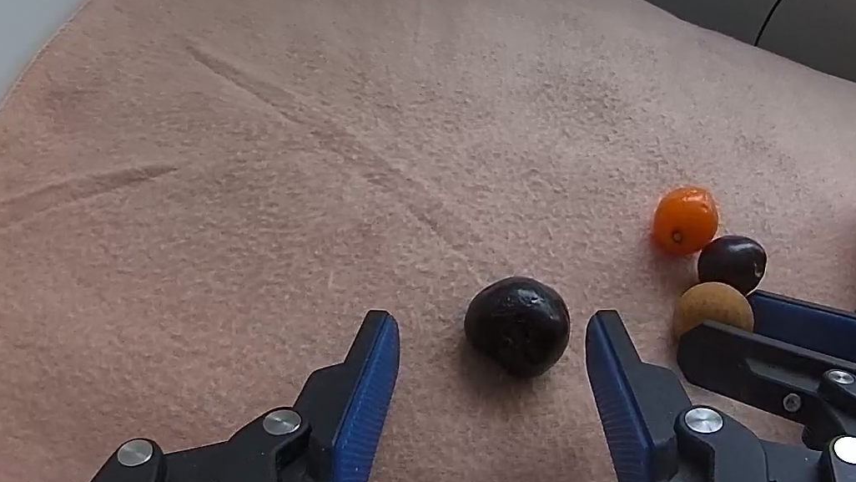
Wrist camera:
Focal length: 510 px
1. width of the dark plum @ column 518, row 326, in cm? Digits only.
2.7
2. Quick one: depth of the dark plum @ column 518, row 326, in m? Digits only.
0.126
